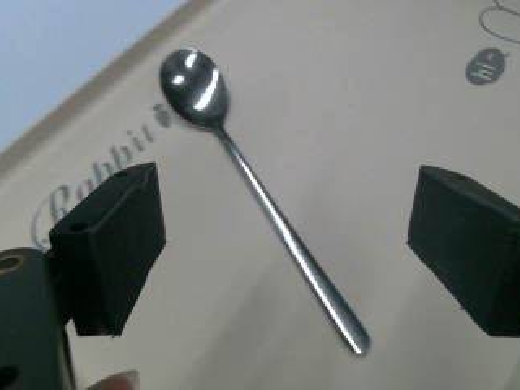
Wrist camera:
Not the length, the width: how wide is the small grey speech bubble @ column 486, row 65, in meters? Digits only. 0.02
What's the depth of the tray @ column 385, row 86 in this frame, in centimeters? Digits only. 20
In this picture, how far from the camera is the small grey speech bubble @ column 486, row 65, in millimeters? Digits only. 205
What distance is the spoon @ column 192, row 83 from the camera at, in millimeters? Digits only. 202
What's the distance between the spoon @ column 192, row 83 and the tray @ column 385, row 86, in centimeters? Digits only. 11
